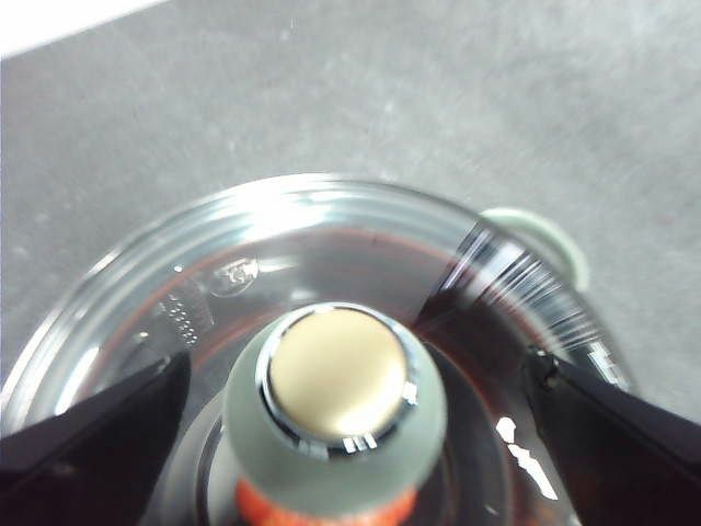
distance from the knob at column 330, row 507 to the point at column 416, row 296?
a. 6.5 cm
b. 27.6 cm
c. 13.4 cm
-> c.
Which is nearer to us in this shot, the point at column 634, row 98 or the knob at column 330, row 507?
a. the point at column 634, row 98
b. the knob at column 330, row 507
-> b.
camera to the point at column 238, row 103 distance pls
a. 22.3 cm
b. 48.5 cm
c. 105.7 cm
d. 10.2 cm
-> b.
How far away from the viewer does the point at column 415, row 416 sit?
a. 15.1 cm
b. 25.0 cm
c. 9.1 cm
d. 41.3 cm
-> a.
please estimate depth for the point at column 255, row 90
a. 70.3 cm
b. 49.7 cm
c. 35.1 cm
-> b.
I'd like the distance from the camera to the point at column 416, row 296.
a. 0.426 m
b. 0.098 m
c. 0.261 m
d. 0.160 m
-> c.
